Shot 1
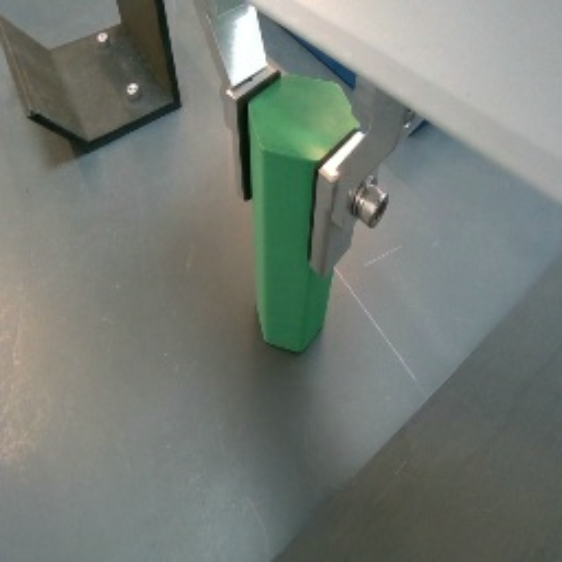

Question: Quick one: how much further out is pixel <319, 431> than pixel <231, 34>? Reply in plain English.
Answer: Relative to the camera, pixel <319, 431> is deeper than pixel <231, 34> by 4.9 cm.

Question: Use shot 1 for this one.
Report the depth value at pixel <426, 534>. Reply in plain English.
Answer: Pixel <426, 534> has a depth from the camera of 11.9 cm.

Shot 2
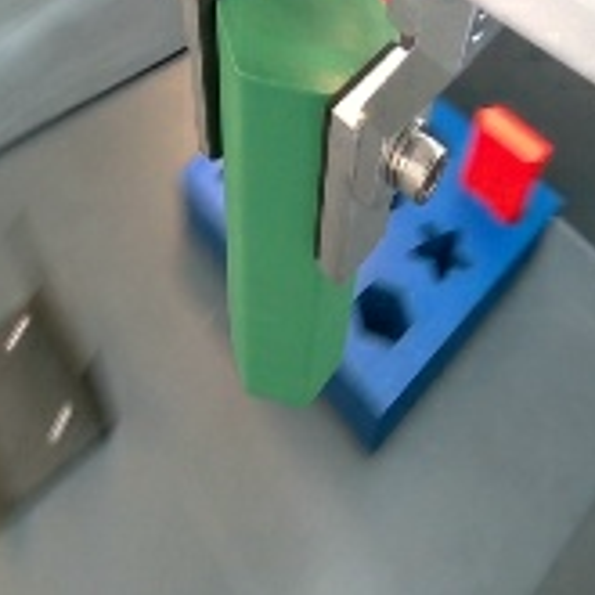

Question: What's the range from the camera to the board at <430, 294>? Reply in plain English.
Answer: The board at <430, 294> appears at a camera distance of 42.9 cm.

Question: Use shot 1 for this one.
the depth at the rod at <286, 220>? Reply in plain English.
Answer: The camera depth at the rod at <286, 220> is 13.4 cm.

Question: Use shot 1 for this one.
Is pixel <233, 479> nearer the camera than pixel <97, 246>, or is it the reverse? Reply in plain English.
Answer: Pixel <233, 479> and pixel <97, 246> differ in depth, and the closer of them is pixel <233, 479>.

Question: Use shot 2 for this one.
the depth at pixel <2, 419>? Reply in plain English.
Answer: The camera is separated from pixel <2, 419> by 40.3 cm.

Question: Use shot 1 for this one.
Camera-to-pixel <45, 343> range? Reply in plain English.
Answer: The camera's distance to pixel <45, 343> comes out to 19.3 cm.

